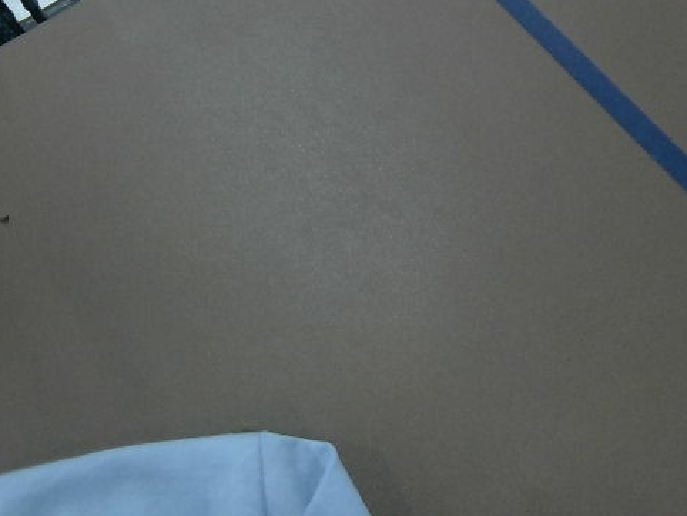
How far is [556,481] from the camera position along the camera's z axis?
200 mm

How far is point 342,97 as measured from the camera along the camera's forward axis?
25.9 cm

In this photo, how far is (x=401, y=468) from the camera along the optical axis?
20.6 cm

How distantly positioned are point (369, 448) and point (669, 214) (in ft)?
0.43

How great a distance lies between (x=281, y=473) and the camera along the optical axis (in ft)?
0.66

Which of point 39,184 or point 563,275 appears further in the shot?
point 39,184

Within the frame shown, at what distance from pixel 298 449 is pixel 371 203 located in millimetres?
91

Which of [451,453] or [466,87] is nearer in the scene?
[451,453]

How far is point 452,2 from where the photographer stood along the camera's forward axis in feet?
0.89

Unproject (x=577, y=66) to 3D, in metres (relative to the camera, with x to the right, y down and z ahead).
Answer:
(0.090, -0.073, 0.256)

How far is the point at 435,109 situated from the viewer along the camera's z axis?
254 millimetres

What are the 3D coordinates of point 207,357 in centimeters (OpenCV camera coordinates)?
(-4.7, 3.4, 22.4)

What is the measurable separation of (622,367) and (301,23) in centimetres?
18.1

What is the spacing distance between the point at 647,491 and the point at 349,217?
129 mm

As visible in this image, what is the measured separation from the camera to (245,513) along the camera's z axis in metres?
0.20

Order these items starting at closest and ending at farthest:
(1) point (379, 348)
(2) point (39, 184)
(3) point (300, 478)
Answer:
(3) point (300, 478) < (1) point (379, 348) < (2) point (39, 184)

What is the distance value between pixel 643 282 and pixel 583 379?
0.04 m

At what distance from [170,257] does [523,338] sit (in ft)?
0.42

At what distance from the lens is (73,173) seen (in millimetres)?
257

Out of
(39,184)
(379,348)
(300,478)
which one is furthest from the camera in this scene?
(39,184)

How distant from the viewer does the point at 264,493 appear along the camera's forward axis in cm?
19.9

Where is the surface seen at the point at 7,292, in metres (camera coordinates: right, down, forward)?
(-0.124, 0.013, 0.240)
